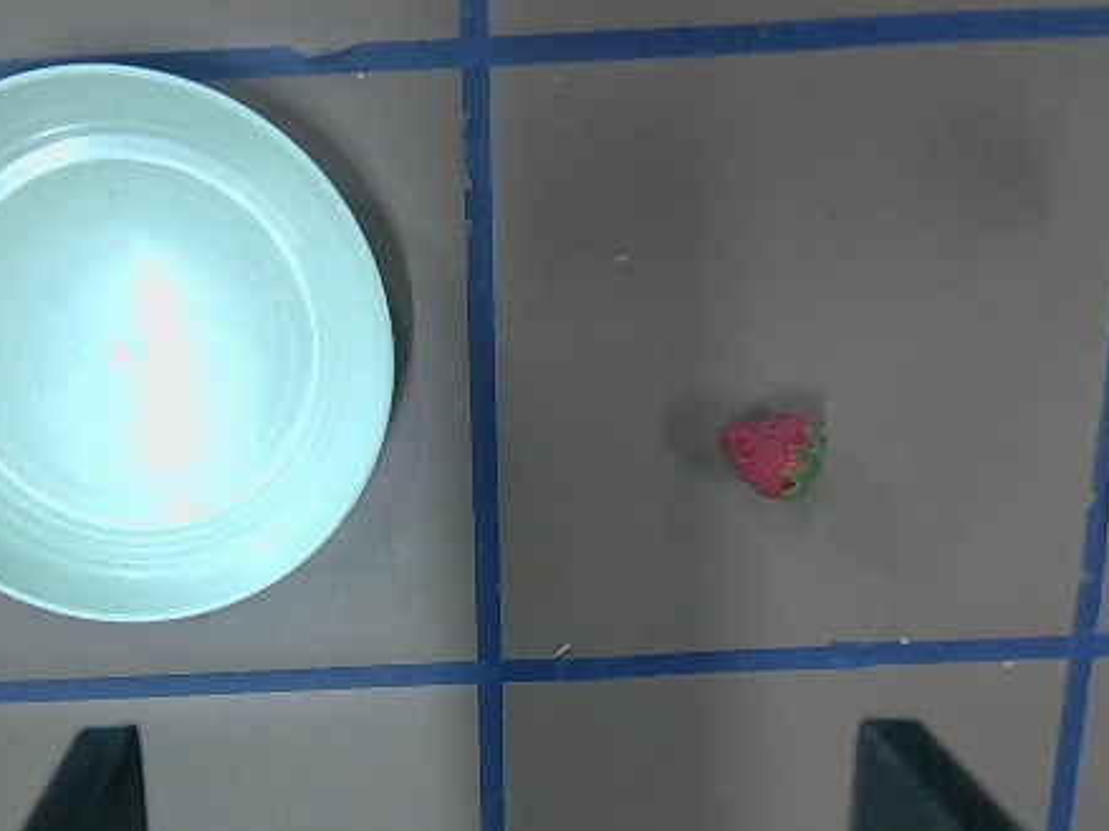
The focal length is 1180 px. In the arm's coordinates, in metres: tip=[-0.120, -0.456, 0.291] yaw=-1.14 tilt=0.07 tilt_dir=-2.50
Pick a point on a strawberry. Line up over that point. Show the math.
Strawberry: pixel (776, 450)
Where the gripper would land: (449, 352)
Gap right in the picture ≈ 0.118 m
Gap up in the picture ≈ -0.033 m
Picture right, in the arm's axes = (cos(yaw), sin(yaw)) = (cos(-1.14), sin(-1.14)) = (0.418, -0.909)
Picture up, in the arm's axes = (-sin(yaw), cos(yaw)) = (0.909, 0.418)
Move = gap right × picture right + gap up × picture up = 0.118 × (0.418, -0.909) + (-0.033) × (0.909, 0.418) = (0.019, -0.121) m
Goal = tip + move = (-0.120, -0.456) + (0.019, -0.121) = (-0.101, -0.577) m
Distance to move = √(0.019² + (-0.121)²) = 0.122 m
Lined up before the move (within 0.02 m)? 0.122 ≥ 0.02, so no
